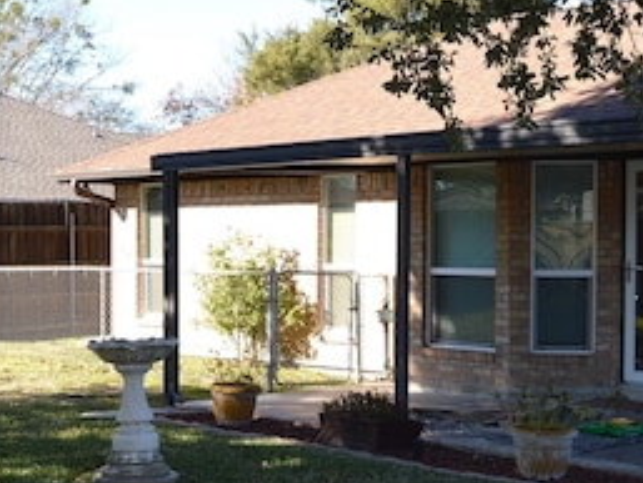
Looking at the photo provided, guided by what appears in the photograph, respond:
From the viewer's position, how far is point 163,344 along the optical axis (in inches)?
378

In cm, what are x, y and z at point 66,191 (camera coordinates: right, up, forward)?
(-508, 100, 2767)

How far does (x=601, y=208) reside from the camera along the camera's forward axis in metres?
13.2

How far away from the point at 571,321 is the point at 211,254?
215 inches

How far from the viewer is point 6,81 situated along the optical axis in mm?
46497

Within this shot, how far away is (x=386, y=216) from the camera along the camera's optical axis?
614 inches

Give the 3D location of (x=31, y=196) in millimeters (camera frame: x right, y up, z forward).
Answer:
(-5624, 874, 26885)

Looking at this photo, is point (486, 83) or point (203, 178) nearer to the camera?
point (486, 83)

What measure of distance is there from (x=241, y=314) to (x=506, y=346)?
410 centimetres

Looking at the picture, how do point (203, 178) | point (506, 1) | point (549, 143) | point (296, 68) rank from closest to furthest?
1. point (506, 1)
2. point (549, 143)
3. point (203, 178)
4. point (296, 68)

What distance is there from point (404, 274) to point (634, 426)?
212cm

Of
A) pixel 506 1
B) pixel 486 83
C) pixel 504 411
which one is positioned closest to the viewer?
pixel 506 1

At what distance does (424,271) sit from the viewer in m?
14.5

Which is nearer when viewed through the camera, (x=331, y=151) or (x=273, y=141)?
(x=331, y=151)

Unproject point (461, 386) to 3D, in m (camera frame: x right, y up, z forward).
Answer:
(1.41, -1.46, 14.06)

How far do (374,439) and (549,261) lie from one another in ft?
12.7

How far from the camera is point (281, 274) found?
15.3 metres

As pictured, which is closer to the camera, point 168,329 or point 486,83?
point 168,329

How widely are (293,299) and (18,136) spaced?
14486 mm

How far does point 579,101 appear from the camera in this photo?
13.1 metres

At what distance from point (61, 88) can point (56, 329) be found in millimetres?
27947

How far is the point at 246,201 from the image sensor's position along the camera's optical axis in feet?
57.5

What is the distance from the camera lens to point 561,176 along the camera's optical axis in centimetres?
1333
